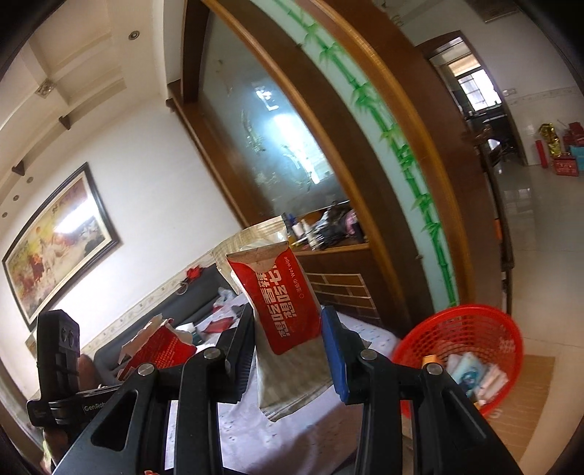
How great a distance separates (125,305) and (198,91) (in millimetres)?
2045

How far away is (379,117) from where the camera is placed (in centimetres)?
47.3

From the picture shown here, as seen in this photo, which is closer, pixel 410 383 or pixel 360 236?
pixel 410 383

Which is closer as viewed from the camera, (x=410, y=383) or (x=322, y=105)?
(x=410, y=383)

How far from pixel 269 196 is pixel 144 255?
1404 mm

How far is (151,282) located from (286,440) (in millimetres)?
2072

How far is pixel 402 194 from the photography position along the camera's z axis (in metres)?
0.573

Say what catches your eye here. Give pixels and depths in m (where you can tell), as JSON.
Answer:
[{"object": "red wet-wipe packet", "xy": [280, 303], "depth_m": 0.120}, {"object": "red mesh basket", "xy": [464, 350]}]

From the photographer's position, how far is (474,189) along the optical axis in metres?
0.366

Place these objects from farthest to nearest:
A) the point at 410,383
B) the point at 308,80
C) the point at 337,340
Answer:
the point at 308,80 → the point at 337,340 → the point at 410,383

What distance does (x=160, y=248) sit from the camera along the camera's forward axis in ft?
6.278

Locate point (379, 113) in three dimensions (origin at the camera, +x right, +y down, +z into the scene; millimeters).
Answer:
(238, -363, 466)

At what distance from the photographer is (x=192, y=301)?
178.8 centimetres

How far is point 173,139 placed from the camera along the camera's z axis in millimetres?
1886

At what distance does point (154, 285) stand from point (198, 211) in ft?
2.767

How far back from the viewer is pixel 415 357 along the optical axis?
306 mm

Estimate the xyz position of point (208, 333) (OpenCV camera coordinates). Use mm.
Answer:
(-342, 345, 885)

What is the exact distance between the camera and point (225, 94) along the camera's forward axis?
1019 millimetres
